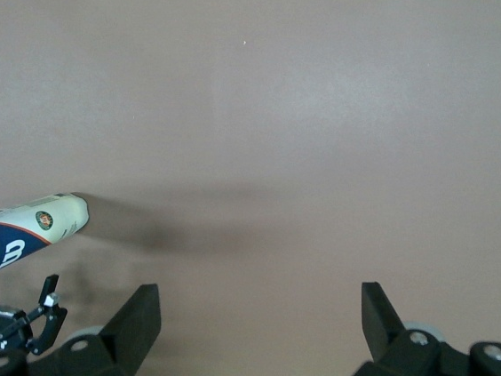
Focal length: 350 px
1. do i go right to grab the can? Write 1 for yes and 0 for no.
0
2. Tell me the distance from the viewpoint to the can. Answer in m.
Roughly 0.445m
